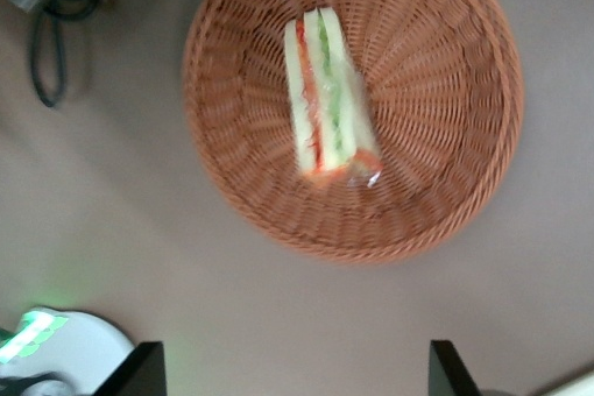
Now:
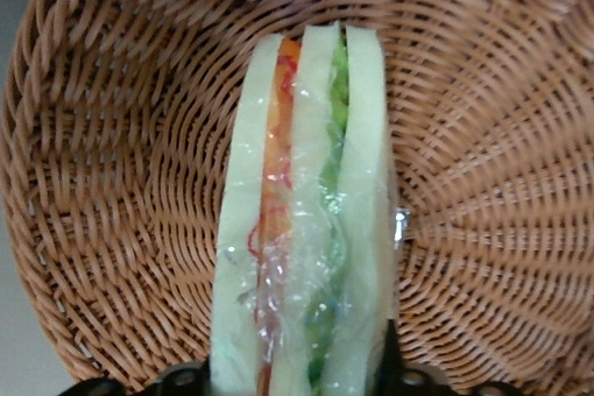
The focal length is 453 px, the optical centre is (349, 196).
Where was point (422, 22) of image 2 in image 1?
[348, 0]
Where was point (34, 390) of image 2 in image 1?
[205, 245]
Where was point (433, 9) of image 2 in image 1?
out of view
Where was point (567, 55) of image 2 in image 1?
out of view
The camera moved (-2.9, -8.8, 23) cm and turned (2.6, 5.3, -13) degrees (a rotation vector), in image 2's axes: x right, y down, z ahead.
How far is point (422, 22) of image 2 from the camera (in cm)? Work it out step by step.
Same point in image 1: (348, 0)
Lens distortion: small
Without the rotation = (348, 0) rotated by (-2.6, -5.3, 13) degrees = (348, 24)
Parallax in x = 348 − 422 = -74 px
Pixels from centre = 348 − 349 = -1 px
Depth = (focal length × move right − pixels from centre × move ahead) ÷ parallax = (453 × (-2.9) − (-1) × 23) ÷ (-74) = (-1313.7 − (-23)) ÷ (-74) = -1290.7 ÷ (-74) = 17.4 cm
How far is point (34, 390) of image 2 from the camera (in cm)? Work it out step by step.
Same point in image 1: (205, 245)
Lens distortion: small
Without the rotation = (205, 245) rotated by (-2.6, -5.3, 13) degrees = (147, 228)
Parallax in y = 228 − 390 = -162 px
Pixels from centre = 228 − 196 = 32 px
Depth = (focal length × move down − pixels from centre × move ahead) ÷ parallax = (453 × (-8.8) − 32 × 23) ÷ (-162) = (-3986.4 − 736) ÷ (-162) = -4722.4 ÷ (-162) = 29.2 cm
